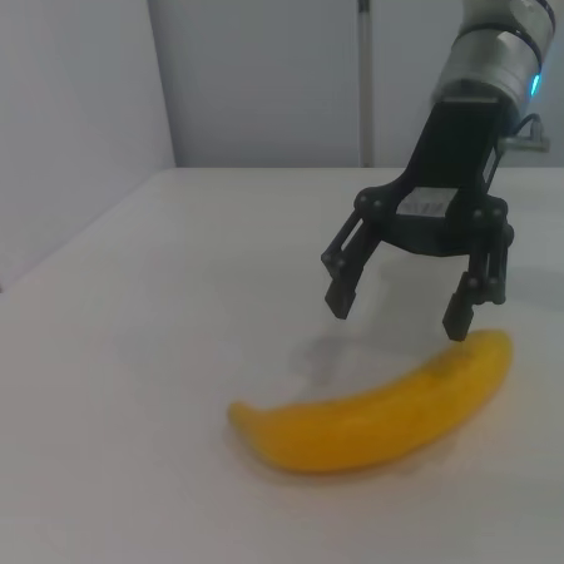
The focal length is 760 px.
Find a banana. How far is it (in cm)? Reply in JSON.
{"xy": [377, 415], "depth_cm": 40.4}
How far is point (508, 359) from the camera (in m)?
0.459
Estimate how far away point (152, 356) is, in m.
0.538
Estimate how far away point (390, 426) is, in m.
0.402
